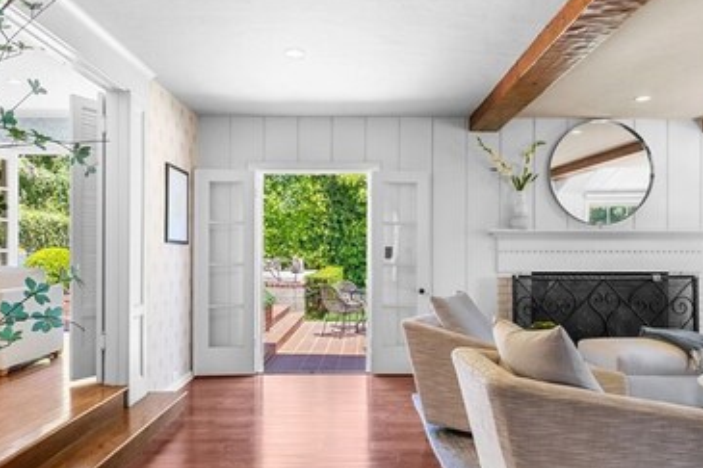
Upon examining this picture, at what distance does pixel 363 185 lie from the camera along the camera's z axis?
1174 cm

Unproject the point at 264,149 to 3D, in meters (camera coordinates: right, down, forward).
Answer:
(-0.83, -0.82, 5.81)

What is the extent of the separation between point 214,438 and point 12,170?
196 inches

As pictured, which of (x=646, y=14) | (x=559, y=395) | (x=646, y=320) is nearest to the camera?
(x=559, y=395)

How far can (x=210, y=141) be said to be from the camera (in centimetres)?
579

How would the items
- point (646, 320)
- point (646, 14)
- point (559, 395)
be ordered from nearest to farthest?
point (559, 395) < point (646, 14) < point (646, 320)

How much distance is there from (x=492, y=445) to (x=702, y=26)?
2660 mm

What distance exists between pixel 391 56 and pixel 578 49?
118cm

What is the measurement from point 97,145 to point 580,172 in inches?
168

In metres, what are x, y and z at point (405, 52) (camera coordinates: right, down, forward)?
(0.35, -1.17, 3.89)

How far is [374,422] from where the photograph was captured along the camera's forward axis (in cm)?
410

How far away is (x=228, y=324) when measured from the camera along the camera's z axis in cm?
573

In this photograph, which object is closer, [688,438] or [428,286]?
[688,438]

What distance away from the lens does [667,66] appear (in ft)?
13.5

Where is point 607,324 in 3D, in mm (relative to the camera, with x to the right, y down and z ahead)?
(2400, 849, 5567)

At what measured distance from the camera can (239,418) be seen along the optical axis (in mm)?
4225

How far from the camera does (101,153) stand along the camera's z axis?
4070 millimetres

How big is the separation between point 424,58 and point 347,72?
59 cm

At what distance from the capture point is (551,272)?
5675mm

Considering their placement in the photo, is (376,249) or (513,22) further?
(376,249)

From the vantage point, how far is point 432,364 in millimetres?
3765

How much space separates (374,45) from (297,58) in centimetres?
57
